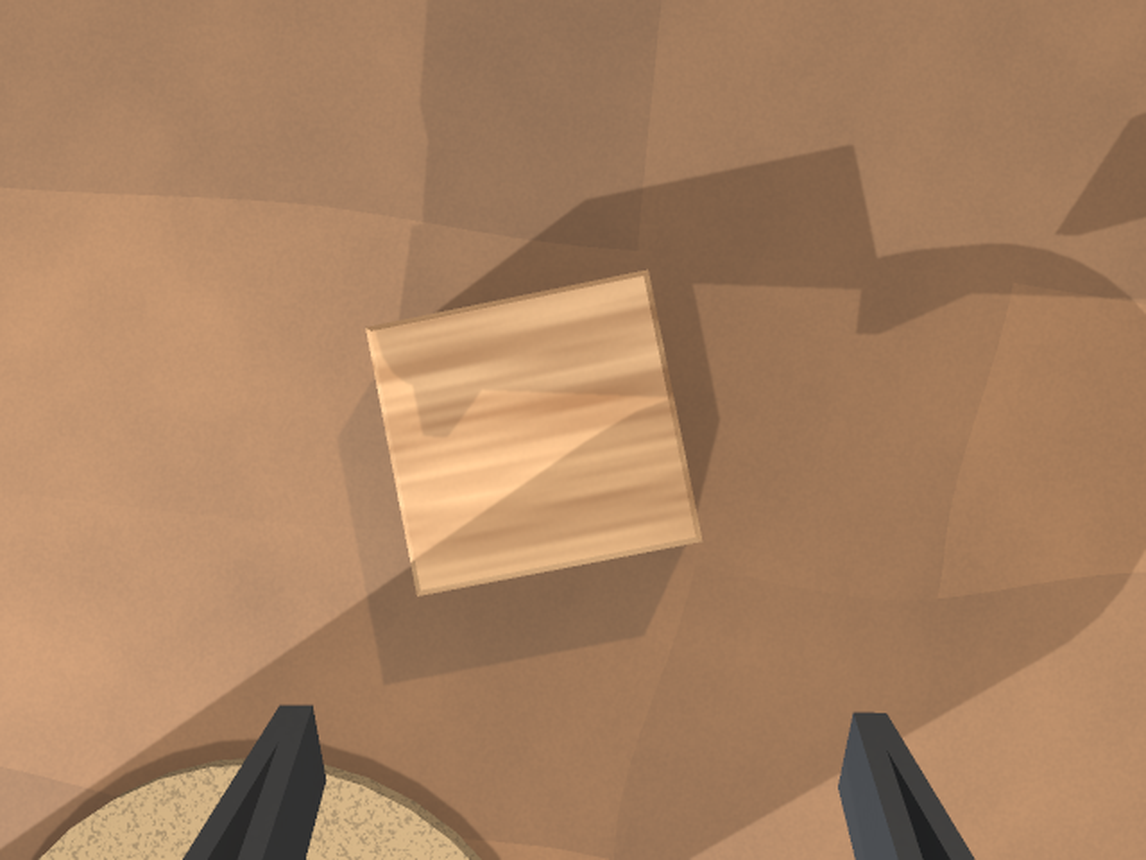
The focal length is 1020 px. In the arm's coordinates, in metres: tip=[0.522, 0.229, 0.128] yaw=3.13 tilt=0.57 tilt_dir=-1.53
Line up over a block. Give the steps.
Block: at (534, 434)
Where the gripper would land: (595, 636)
Gap right in the image ~ -0.008 m
Gap up in the image ~ 0.033 m
Image right, in the arm's axes = (cos(yaw), sin(yaw)) = (cos(3.13), sin(3.13)) = (-1.000, 0.012)
Image up, in the arm's axes = (-sin(yaw), cos(yaw)) = (-0.012, -1.000)
Move = gap right * image right + gap up * image up = -0.008 * (-1.000, 0.012) + 0.033 * (-0.012, -1.000) = (0.008, -0.033) m
Target = tip + move = (0.522, 0.229) + (0.008, -0.033) = (0.530, 0.196) m
Distance to move = sqrt(0.008**2 + (-0.033)**2) = 0.034 m
Lined up already (within 0.02 m)? 0.034 >= 0.02, so no
